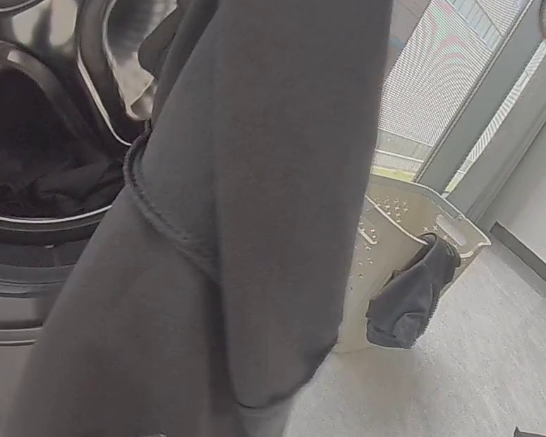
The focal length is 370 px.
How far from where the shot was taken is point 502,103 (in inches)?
67.39

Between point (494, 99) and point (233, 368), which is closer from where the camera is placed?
point (233, 368)

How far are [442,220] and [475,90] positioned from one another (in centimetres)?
126.3

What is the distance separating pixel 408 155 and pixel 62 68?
175.2 cm

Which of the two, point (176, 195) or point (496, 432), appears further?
point (496, 432)

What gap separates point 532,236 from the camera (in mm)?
1985

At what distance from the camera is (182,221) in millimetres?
105

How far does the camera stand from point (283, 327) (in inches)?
4.31

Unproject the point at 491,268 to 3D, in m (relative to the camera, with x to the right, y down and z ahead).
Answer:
(1.122, 0.247, 1.673)

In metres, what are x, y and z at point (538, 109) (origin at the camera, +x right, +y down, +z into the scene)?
(1.424, -0.636, 1.660)

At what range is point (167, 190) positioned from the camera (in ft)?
0.344

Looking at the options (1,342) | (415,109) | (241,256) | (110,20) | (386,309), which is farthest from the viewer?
(415,109)

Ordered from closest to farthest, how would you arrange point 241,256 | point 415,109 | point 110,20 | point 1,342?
point 241,256
point 1,342
point 110,20
point 415,109

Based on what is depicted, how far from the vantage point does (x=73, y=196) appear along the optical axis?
15.20 inches

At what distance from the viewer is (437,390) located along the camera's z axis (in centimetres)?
79.8

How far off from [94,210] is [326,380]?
22.07 inches

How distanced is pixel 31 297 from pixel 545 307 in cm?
211.0

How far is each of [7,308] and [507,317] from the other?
1.609m

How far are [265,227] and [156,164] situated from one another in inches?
1.47

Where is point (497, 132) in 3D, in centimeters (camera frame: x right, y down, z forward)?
(124.6, -51.5, 181.6)

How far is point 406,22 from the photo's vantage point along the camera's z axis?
337 millimetres

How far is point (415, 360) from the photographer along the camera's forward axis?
34.04 inches
